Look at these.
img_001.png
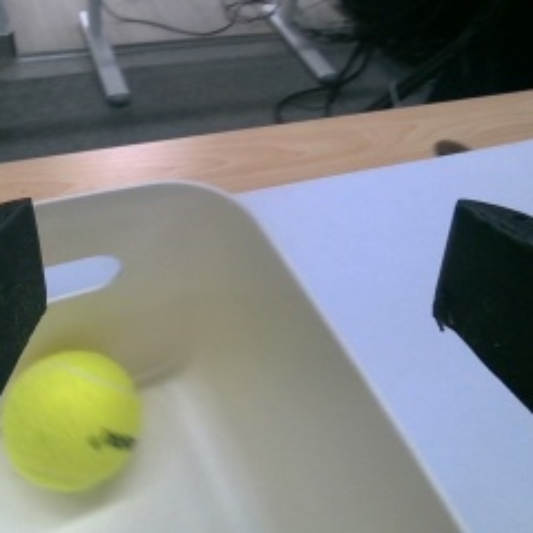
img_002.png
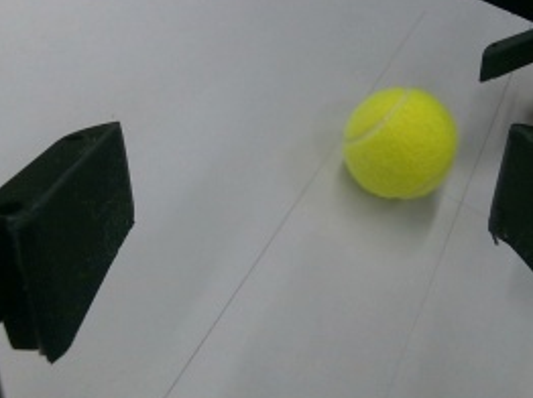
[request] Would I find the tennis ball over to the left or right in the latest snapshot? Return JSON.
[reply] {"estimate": "right"}
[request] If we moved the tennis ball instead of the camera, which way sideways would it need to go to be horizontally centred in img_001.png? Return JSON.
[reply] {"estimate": "right"}
